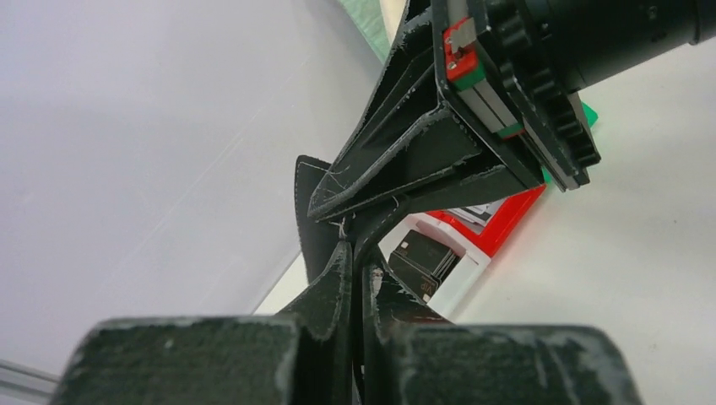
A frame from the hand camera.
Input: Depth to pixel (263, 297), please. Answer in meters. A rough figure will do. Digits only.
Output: 0.74
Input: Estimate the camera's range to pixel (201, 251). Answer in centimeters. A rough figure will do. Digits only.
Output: 66
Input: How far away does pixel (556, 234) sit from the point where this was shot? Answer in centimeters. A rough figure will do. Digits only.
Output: 44
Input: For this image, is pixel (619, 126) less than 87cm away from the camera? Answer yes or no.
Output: yes
